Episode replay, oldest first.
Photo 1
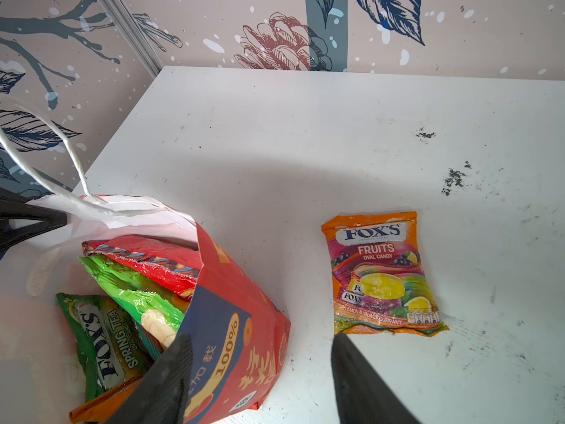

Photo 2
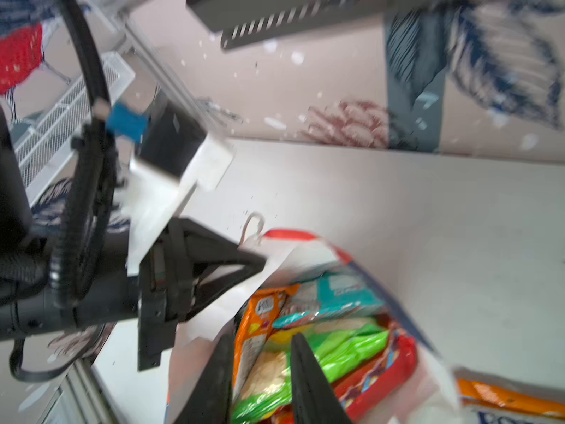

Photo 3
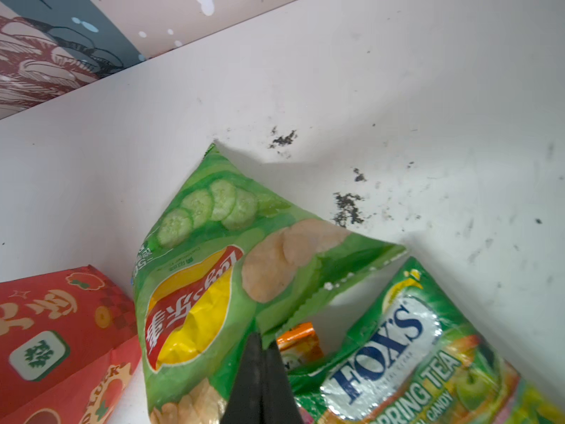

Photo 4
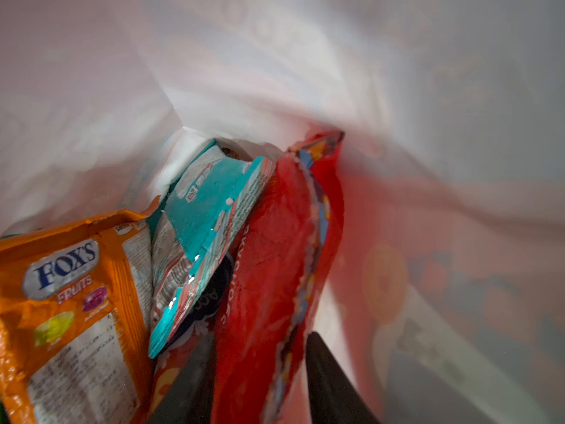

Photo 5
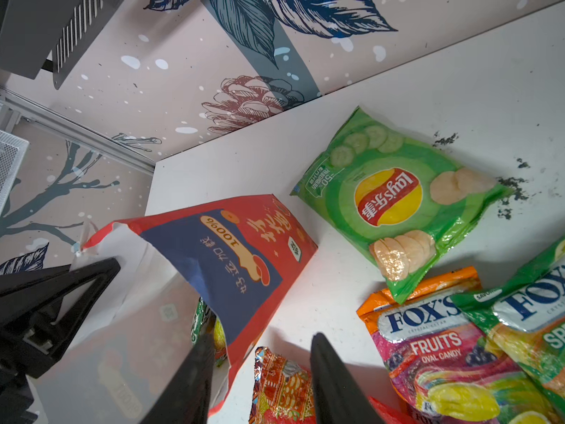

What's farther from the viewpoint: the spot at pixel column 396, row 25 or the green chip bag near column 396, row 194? spot at pixel column 396, row 25
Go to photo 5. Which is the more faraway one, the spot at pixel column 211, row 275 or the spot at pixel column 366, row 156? spot at pixel column 366, row 156
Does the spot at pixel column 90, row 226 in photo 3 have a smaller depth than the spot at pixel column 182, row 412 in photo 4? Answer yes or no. No
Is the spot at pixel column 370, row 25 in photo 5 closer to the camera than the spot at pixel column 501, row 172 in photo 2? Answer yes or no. Yes
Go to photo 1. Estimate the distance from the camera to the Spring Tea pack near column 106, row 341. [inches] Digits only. 10.0
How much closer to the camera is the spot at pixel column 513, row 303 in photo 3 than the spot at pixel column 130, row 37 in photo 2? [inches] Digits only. 13.6
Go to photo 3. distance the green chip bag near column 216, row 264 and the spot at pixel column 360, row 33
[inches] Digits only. 9.3
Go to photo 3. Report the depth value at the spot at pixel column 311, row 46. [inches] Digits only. 9.5
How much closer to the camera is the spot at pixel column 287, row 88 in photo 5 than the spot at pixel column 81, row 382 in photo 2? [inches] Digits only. 3.4
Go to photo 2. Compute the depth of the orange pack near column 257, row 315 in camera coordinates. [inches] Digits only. 11.3
